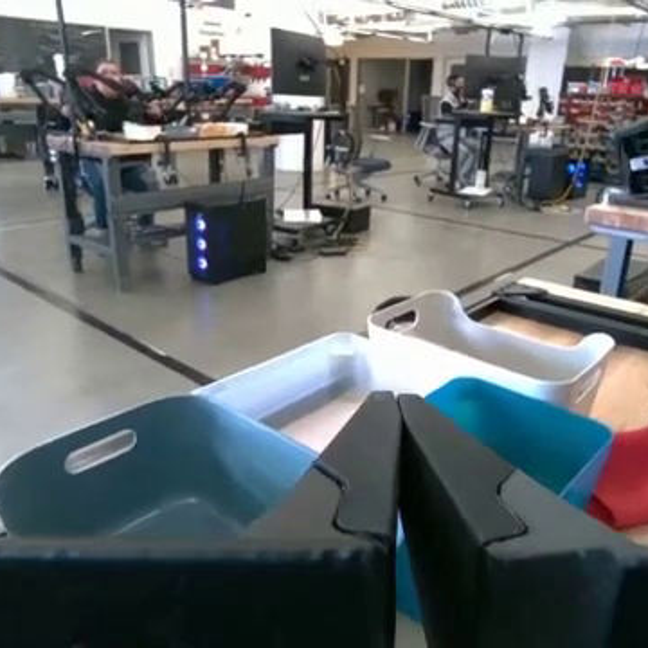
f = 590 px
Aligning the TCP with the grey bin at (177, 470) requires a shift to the left.
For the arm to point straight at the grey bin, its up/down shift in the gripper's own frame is 17.7 cm down.
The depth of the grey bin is 40.8 cm.
